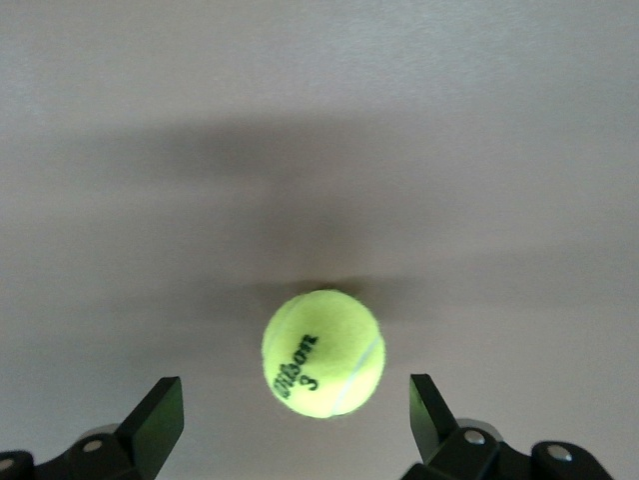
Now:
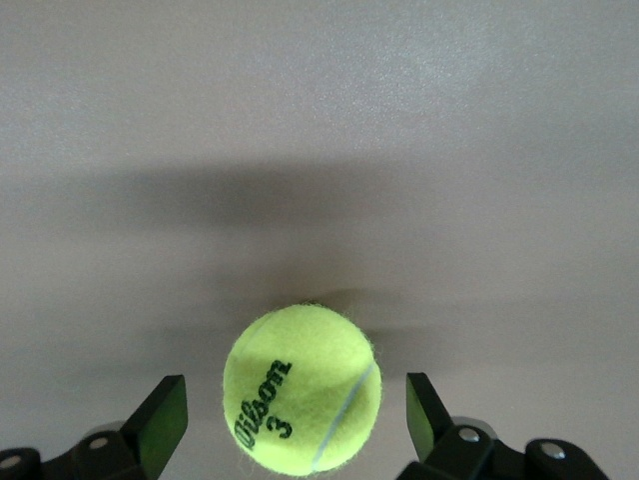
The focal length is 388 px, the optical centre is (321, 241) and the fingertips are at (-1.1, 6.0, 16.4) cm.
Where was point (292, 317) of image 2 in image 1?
[316, 301]
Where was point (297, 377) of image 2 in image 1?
[322, 347]
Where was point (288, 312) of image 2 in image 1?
[312, 297]
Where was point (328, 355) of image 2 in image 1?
[345, 331]
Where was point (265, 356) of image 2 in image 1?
[297, 331]
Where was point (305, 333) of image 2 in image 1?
[326, 314]
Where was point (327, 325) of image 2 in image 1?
[343, 307]
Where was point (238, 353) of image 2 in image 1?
[275, 329]
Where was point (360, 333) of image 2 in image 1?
[368, 313]
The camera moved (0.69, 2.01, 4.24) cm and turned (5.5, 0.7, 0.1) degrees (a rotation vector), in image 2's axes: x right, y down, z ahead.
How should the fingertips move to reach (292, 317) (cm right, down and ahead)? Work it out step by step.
Match in image 1: (316, 301)
Lens distortion: small
Corrected for the turn = (316, 301) rotated by (-5.5, -0.7, -0.1) degrees = (311, 340)
Shift in y = 340 - 317 = 23 px
Pixels from centre = 340 - 241 = 99 px
Depth = (focal length * move down - pixels from centre * move ahead) / shift = (388 * 2.01 - 99 * 4.24) / 23 = (779.88 - 419.76) / 23 = 360.12 / 23 = 15.7 cm
Right of the camera = (x - centre x) * depth / focal length = (292 - 321) * 15.7 / 388 = -1.2 cm
Down from the camera = (y - centre y) * depth / focal length = (317 - 241) * 15.7 / 388 = 3.1 cm
Offset = (right, down, depth) - fingertips = (-1.2, 3.1, 15.7) - (-1.1, 6.0, 16.4) = (-0.1, -2.9, -0.7) cm
Between the fingers? no
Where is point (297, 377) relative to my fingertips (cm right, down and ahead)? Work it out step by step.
Match in image 1: (322, 347)
Lens distortion: small
Corrected for the turn = (322, 347) rotated by (-5.5, -0.7, -0.1) degrees = (317, 388)
Shift in x = 317 - 297 = 20 px
Pixels from centre = 317 - 321 = -4 px
Depth = (focal length * move right - pixels from centre * move ahead) / shift = (388 * 0.69 - (-4) * 4.24) / 20 = (267.72 - (-16.96)) / 20 = 284.68 / 20 = 14.2 cm
Right of the camera = (x - centre x) * depth / focal length = (297 - 321) * 14.2 / 388 = -0.9 cm
Down from the camera = (y - centre y) * depth / focal length = (377 - 241) * 14.2 / 388 = 5.0 cm
Offset = (right, down, depth) - fingertips = (-0.9, 5.0, 14.2) - (-1.1, 6.0, 16.4) = (0.2, -1.0, -2.2) cm
Between the fingers? maybe
